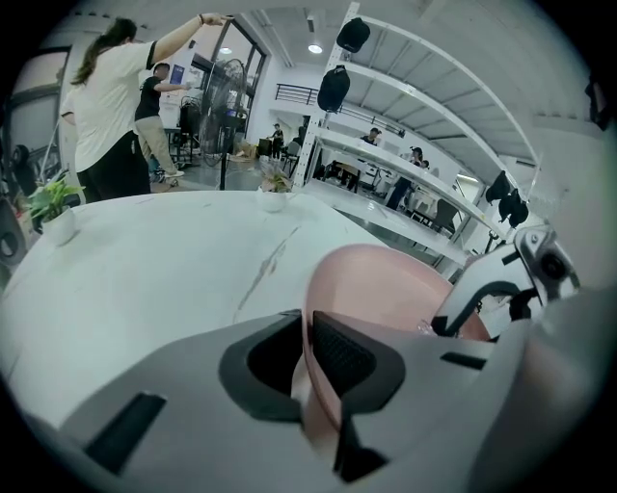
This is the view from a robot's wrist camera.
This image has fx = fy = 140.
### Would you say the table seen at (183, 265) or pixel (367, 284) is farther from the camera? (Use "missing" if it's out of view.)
pixel (367, 284)

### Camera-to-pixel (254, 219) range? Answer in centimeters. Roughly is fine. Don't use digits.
twenty-five centimetres

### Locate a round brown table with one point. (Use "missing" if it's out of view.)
missing

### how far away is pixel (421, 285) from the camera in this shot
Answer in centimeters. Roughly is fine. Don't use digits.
nineteen centimetres

